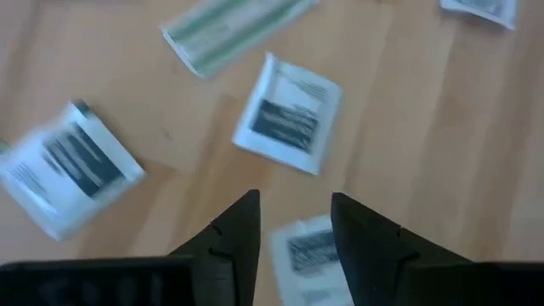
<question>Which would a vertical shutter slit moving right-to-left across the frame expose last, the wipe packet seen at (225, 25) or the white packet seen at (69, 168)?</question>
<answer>the white packet</answer>
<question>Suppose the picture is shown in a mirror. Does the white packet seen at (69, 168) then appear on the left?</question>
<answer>no</answer>
